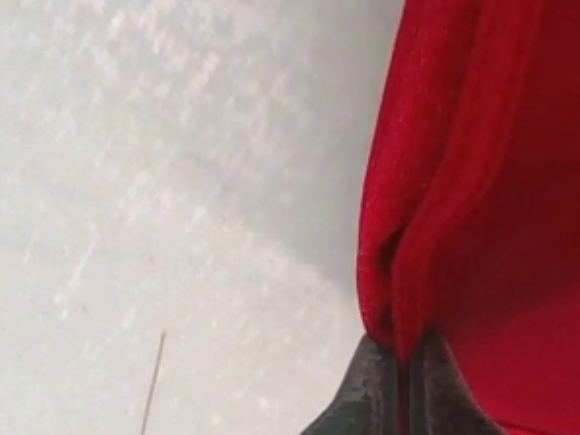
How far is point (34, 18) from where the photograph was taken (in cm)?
13.6

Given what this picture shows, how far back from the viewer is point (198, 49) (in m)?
0.13

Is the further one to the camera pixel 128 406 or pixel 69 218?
pixel 128 406

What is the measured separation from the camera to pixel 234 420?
0.17 meters

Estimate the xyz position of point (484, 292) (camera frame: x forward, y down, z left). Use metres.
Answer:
(0.141, 0.013, -0.033)

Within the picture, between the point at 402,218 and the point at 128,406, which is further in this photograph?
the point at 128,406

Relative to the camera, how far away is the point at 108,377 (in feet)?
0.57

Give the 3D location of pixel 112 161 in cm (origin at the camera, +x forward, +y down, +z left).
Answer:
(14.7, -0.9, 2.9)

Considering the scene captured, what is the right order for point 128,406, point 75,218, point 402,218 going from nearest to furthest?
point 402,218 < point 75,218 < point 128,406

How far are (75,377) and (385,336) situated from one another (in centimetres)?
6.9

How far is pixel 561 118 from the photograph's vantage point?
12.3 centimetres

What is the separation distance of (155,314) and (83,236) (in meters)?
0.02

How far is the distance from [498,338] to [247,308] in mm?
46

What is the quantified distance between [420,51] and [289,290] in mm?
53

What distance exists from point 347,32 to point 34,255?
0.234ft

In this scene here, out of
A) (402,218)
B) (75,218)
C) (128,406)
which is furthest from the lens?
(128,406)

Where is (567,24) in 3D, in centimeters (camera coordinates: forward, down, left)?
(11.7, -2.7, -3.9)

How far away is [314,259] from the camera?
0.495 ft

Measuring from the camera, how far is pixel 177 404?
0.17 m

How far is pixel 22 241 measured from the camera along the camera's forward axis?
15.8 centimetres

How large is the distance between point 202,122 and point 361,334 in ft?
0.16

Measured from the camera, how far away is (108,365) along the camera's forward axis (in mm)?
171
